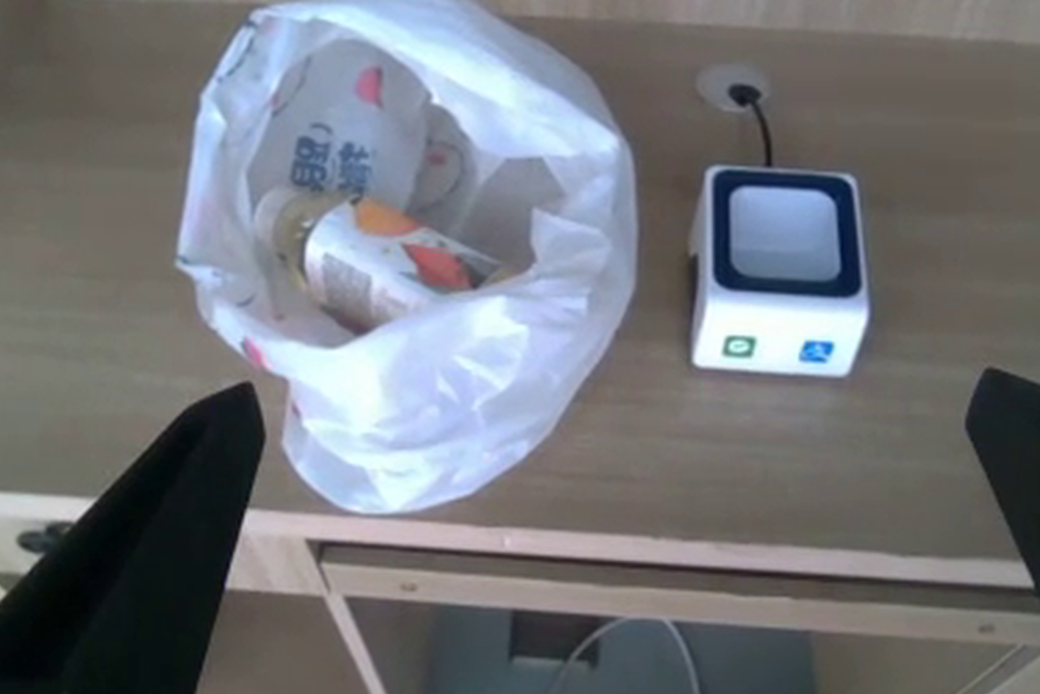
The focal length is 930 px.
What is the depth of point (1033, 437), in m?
0.114
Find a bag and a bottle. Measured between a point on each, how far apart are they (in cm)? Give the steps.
Bag: at (389, 98), depth ~ 60.8 cm
Bottle: at (375, 265), depth ~ 52.2 cm
Difference in the image plane ~ 12.8 cm
Depth difference = 60.8 - 52.2 = 8.6 cm
Total distance = sqrt(difference in the image plane**2 + depth difference**2) = sqrt(12.8**2 + 8.6**2) = 15.4 cm
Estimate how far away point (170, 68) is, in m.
0.723
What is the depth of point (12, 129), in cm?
68.0
